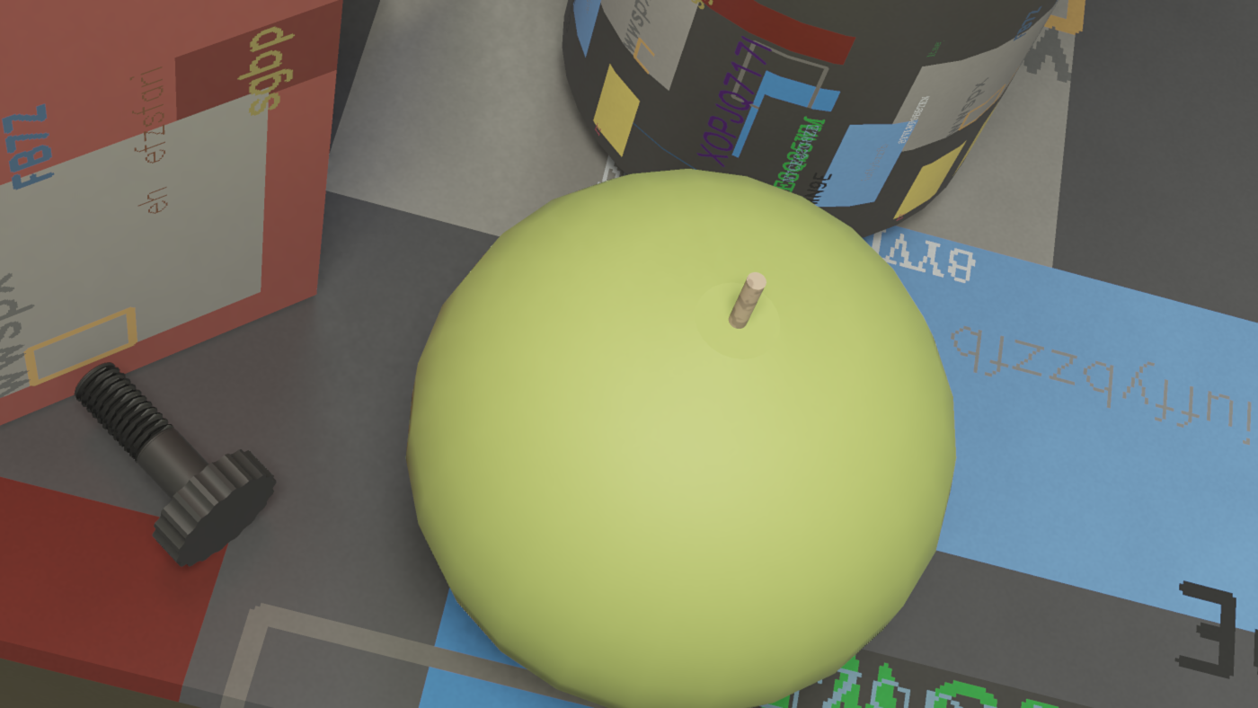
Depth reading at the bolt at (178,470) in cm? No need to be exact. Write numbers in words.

twenty-nine centimetres

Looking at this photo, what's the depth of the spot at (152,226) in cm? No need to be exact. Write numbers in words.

twenty-eight centimetres

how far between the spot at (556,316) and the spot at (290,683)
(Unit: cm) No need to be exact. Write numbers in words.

eight centimetres

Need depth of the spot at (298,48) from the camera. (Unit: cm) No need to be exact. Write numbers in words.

twenty-six centimetres

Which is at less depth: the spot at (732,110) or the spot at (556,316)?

the spot at (556,316)

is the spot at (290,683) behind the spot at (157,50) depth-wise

yep

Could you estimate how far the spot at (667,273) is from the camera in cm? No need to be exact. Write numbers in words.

twenty-six centimetres

